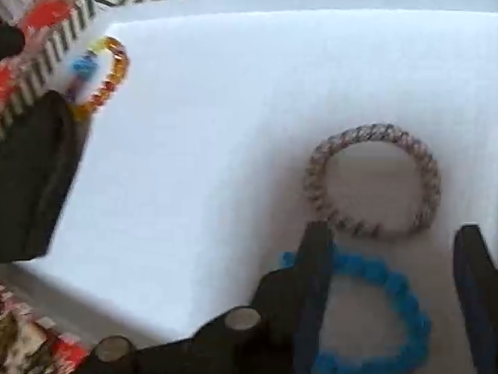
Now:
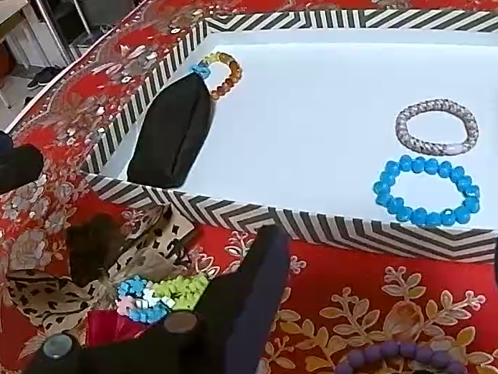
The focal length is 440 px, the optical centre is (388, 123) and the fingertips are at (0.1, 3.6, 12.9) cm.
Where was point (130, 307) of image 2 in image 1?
out of view
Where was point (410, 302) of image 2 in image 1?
out of view
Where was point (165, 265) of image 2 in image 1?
out of view
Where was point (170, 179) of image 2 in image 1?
[26, 249]
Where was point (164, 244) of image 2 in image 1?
[20, 355]
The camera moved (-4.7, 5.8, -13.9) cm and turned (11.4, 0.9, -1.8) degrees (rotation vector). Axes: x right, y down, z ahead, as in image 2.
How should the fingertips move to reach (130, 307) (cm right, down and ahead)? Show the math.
Match in image 1: out of view, so can't triangulate
Depth ~ 21.0 cm
Right of the camera ~ -15.2 cm
Down from the camera ~ 10.8 cm
Offset = (right, down, depth) - fingertips = (-15.2, 10.8, 21.0) - (0.1, 3.6, 12.9) = (-15.3, 7.2, 8.1) cm
Between the fingers? no
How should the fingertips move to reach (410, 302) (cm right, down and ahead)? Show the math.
Match in image 1: out of view, so can't triangulate
Depth ~ 23.0 cm
Right of the camera ~ 1.2 cm
Down from the camera ~ 10.0 cm
Offset = (right, down, depth) - fingertips = (1.2, 10.0, 23.0) - (0.1, 3.6, 12.9) = (1.1, 6.4, 10.1) cm
Between the fingers? no
